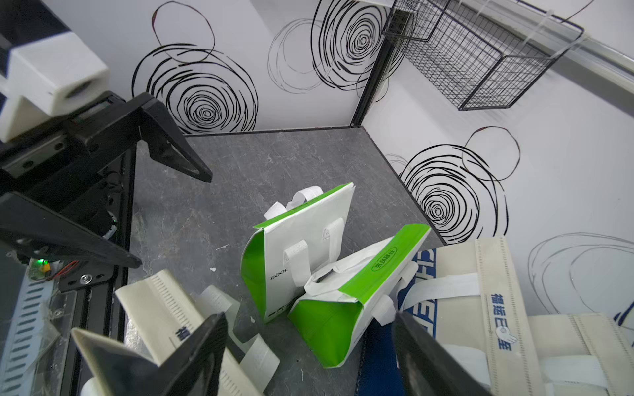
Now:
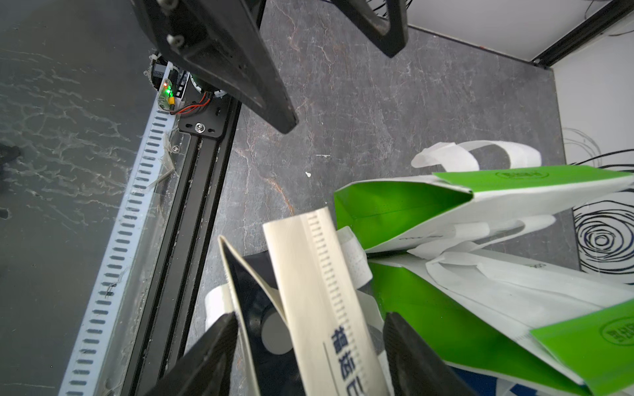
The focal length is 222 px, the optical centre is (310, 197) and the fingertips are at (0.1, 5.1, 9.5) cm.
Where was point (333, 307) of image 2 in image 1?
[176, 318]
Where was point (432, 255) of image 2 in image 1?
[306, 279]
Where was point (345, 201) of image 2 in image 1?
[249, 275]
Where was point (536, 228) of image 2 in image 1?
[336, 229]
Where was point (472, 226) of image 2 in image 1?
[295, 246]
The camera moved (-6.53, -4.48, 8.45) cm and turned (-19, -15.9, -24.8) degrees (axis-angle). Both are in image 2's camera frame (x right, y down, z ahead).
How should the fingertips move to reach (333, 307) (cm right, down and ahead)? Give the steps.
Match in image 1: (176, 318)
Lens distortion: small
With the camera's turn undone = (176, 318) rotated by (19, 15.9, 24.8) degrees = (239, 186)
Disparity in y = 186 - 307 = -121 px
Pixels from centre = 186 - 197 = -11 px
Depth = (focal length × move down - pixels from centre × move ahead) / disparity = (222 × (-4.48) - (-11) × 8.45) / (-121) = (-994.56 - (-92.95)) / (-121) = -901.61 / (-121) = 7.5 cm
Right of the camera ≈ 0.8 cm
Down from the camera ≈ 3.4 cm
From the fingertips = (right, down, depth) - fingertips = (0.8, 3.4, 7.5) - (0.1, 5.1, 9.5) = (0.7, -1.7, -2.0) cm
Between the fingers? no
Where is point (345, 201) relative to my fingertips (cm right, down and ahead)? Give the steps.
Match in image 1: (249, 275)
Lens distortion: small
With the camera's turn undone = (249, 275) rotated by (19, 15.9, 24.8) degrees = (303, 181)
Disparity in x = 303 - 345 = -42 px
Pixels from centre = 303 - 310 = -7 px
Depth = (focal length × move right - pixels from centre × move ahead) / disparity = (222 × (-6.53) - (-7) × 8.45) / (-42) = (-1449.66 - (-59.15)) / (-42) = -1390.51 / (-42) = 33.1 cm
Right of the camera = (x - centre x) × depth / focal length = (345 - 310) × 33.1 / 222 = 5.2 cm
Down from the camera = (y - centre y) × depth / focal length = (201 - 197) × 33.1 / 222 = 0.6 cm
From the fingertips = (right, down, depth) - fingertips = (5.2, 0.6, 33.1) - (0.1, 5.1, 9.5) = (5.1, -4.5, 23.6) cm
Between the fingers? no
